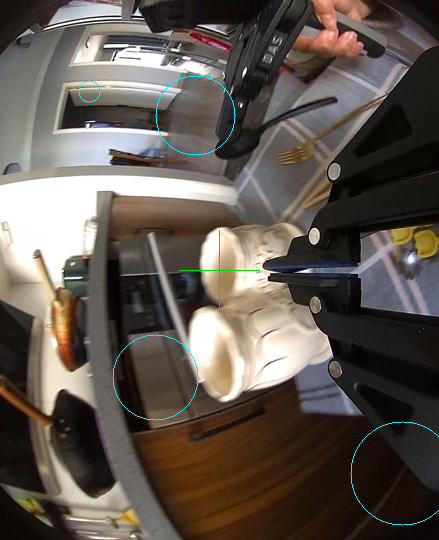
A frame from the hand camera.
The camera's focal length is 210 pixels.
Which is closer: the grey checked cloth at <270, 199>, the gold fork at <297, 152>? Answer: gold fork
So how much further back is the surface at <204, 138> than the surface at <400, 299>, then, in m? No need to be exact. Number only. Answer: 1.56
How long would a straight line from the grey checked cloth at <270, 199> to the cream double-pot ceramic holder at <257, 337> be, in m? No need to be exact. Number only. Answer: 0.23
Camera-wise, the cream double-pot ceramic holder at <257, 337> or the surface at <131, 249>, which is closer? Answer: cream double-pot ceramic holder at <257, 337>
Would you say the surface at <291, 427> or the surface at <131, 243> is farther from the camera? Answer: surface at <131, 243>
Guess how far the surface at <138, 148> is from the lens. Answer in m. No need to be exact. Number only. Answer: 2.83
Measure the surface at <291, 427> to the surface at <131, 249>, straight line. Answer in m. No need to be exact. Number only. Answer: 0.65
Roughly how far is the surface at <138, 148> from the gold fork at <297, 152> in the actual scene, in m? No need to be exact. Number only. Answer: 3.52
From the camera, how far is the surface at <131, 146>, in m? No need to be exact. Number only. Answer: 2.75
